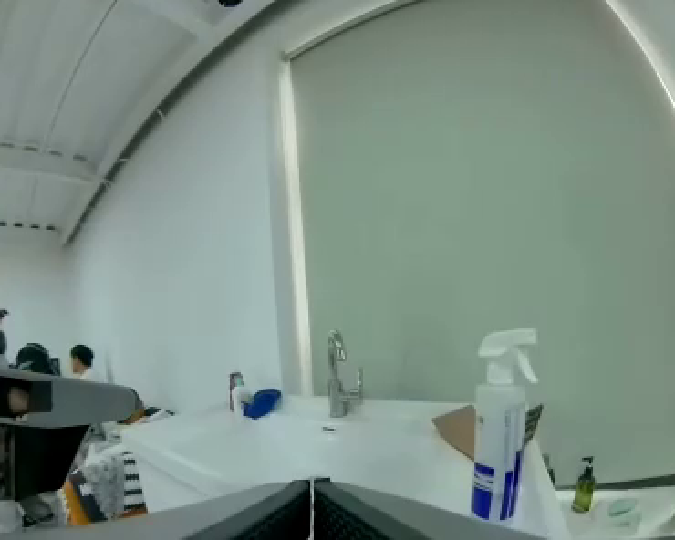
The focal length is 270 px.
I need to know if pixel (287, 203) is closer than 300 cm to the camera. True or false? True.
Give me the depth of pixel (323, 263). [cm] I'd estimate 114.2 cm.
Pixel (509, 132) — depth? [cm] 89.6 cm.
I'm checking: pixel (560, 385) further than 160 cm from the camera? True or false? False.
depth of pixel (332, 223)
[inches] Close to 45.5 in.
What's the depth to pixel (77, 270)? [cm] Close to 266.6 cm.
